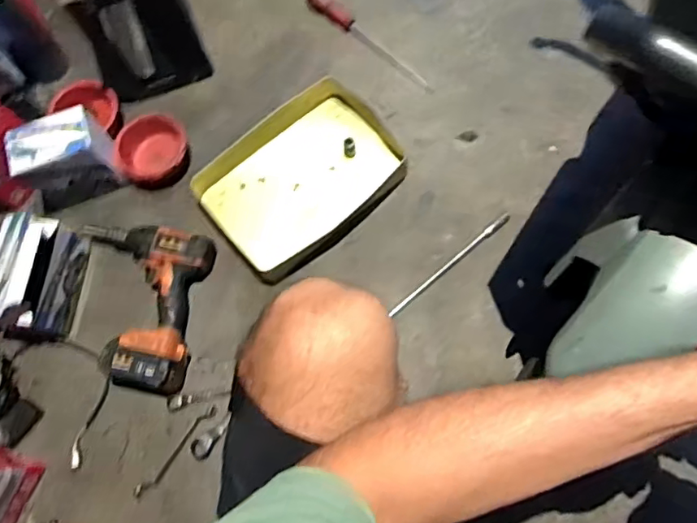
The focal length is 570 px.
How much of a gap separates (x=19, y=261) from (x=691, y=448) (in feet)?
3.26

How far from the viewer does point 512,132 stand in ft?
3.16

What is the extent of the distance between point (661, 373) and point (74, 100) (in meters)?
1.02

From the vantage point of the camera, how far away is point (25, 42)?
103.2 cm

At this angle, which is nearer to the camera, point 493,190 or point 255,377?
point 255,377

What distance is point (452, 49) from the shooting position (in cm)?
104.1

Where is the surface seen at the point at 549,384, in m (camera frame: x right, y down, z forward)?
(0.127, 0.078, 0.359)

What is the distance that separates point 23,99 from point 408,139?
2.307 ft

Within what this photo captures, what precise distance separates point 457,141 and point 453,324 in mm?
314

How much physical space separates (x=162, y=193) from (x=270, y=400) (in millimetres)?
681

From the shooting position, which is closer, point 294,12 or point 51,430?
point 51,430

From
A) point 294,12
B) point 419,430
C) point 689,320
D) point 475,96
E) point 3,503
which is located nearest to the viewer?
point 419,430

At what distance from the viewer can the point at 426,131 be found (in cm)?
97.6

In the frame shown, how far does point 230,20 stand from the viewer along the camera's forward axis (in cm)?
110.3

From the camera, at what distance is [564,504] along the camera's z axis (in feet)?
2.62

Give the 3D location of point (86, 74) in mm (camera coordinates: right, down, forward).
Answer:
(-522, -373, 1130)

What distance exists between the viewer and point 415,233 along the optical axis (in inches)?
36.12

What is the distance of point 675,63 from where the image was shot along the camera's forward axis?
1.179 feet

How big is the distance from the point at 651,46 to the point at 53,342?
2.986 feet

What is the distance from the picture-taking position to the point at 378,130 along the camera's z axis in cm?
97.2

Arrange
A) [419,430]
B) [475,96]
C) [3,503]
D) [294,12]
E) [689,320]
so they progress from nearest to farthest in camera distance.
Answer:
1. [419,430]
2. [689,320]
3. [3,503]
4. [475,96]
5. [294,12]

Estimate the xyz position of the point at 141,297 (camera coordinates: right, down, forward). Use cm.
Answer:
(-33.9, 5.9, 93.0)
